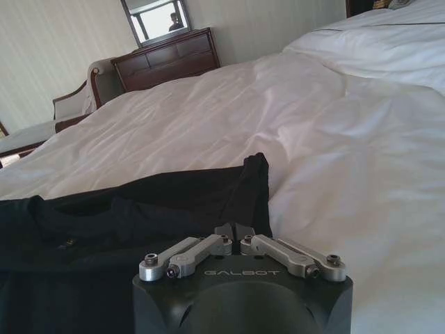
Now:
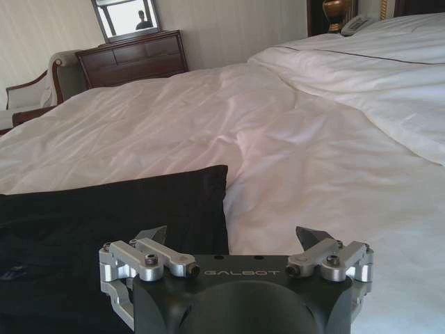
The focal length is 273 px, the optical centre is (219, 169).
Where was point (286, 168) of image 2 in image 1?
[347, 169]
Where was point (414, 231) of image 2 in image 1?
out of view
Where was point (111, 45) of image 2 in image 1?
[144, 49]
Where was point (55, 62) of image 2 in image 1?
[93, 71]
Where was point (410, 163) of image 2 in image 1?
out of view
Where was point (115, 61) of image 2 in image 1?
[148, 65]
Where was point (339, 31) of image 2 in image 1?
[386, 7]
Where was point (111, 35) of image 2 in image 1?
[144, 40]
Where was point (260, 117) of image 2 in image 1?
[304, 108]
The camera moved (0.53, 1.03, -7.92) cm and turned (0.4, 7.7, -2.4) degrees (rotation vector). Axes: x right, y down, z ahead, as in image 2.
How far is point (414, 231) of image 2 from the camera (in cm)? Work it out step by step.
In image 1: out of view, so can't triangulate
Estimated depth ≈ 29.2 cm
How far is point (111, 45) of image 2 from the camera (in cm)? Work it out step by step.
In image 1: (144, 49)
Lens distortion: small
Without the rotation = (144, 49) rotated by (-0.4, -7.7, 2.4) degrees = (109, 42)
Shift in y = 42 - 45 = -3 px, too small to triangulate
Estimated depth ≈ 293.3 cm
